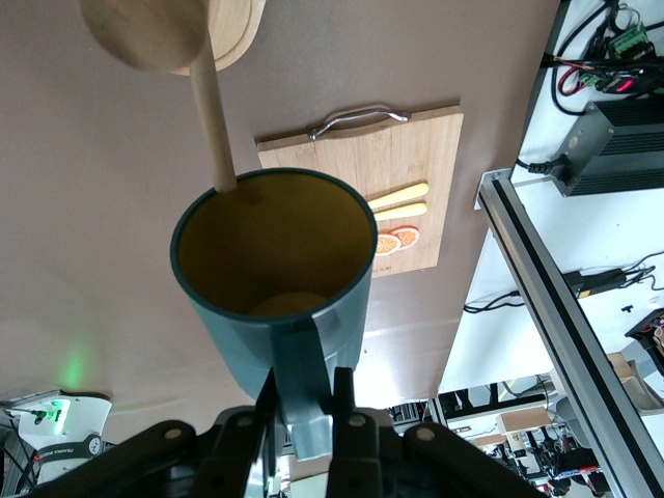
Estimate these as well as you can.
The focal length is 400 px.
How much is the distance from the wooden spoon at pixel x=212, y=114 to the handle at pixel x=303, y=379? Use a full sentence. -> The Euclidean distance from the wooden spoon at pixel x=212, y=114 to the handle at pixel x=303, y=379 measures 10.4 centimeters.
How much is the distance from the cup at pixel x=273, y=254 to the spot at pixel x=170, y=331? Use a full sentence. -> The Euclidean distance from the cup at pixel x=273, y=254 to the spot at pixel x=170, y=331 measures 68.6 centimeters.
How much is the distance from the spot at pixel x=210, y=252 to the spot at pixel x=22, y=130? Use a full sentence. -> The Euclidean distance from the spot at pixel x=210, y=252 to the spot at pixel x=22, y=130 measures 36.1 centimeters.
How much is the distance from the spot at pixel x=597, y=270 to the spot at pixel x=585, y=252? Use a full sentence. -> The Euclidean distance from the spot at pixel x=597, y=270 to the spot at pixel x=585, y=252 measures 11.6 centimeters.
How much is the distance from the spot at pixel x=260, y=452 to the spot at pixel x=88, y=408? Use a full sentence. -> The Euclidean distance from the spot at pixel x=260, y=452 to the spot at pixel x=88, y=408 measures 113.6 centimeters.
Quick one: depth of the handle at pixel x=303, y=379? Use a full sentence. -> The camera is separated from the handle at pixel x=303, y=379 by 13.6 centimeters.
